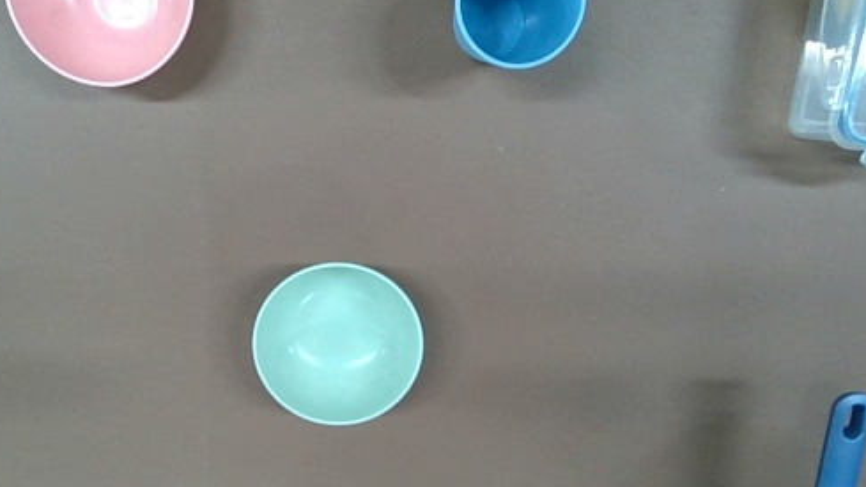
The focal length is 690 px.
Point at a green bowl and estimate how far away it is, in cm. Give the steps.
Location: (339, 337)
Edge pixels: (254, 343), (422, 343)
Size in the image = 422 - 254 = 168 px
Real size: about 13.8 cm
Distance from the camera = focal length * real size / size in the image = 690 * 13.8 / 168 = 56.7 cm
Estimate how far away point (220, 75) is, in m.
0.545
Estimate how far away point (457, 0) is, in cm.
44.2
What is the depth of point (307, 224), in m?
0.573
